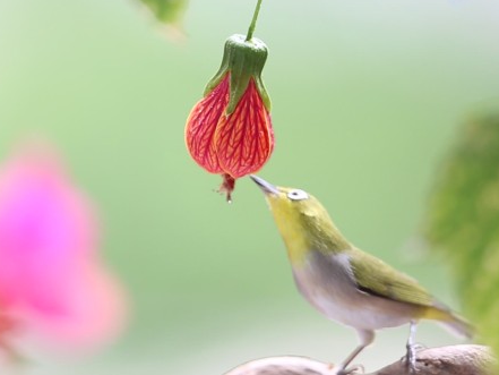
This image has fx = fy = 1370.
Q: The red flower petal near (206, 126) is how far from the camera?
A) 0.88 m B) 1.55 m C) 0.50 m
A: C) 0.50 m
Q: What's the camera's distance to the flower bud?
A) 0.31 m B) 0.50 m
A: B) 0.50 m
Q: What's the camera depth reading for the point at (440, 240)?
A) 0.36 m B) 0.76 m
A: A) 0.36 m
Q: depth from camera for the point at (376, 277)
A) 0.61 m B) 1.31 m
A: A) 0.61 m
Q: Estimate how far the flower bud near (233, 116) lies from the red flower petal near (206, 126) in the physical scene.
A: 0.01 m
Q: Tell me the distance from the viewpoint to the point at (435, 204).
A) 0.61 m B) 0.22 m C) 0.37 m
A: C) 0.37 m
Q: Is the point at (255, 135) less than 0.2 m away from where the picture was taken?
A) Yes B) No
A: B) No
